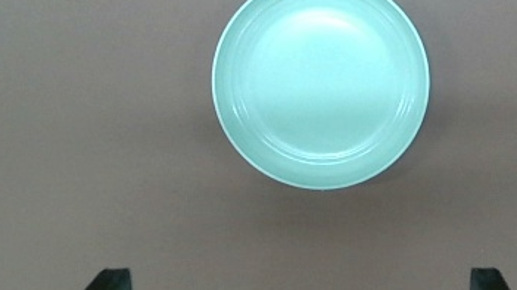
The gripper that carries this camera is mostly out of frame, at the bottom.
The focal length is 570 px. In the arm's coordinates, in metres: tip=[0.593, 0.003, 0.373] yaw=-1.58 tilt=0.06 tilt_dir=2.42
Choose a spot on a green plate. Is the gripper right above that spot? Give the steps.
Green plate: at (320, 62)
Spot straight below the gripper: (343, 79)
Offset right in the image ≈ -0.021 m
Offset up in the image ≈ 0.016 m
Image right, in the arm's axes = (cos(yaw), sin(yaw)) = (cos(-1.58), sin(-1.58)) = (-0.009, -1.000)
Image up, in the arm's axes = (-sin(yaw), cos(yaw)) = (1.000, -0.009)
Move = offset right * image right + offset up * image up = -0.021 * (-0.009, -1.000) + 0.016 * (1.000, -0.009) = (0.016, 0.021) m
Target = tip + move = (0.593, 0.003) + (0.016, 0.021) = (0.609, 0.024) m
Distance to move = sqrt(0.016^2 + 0.021^2) = 0.026 m
Lined up (within 0.02 m)? 0.026 >= 0.02, so no
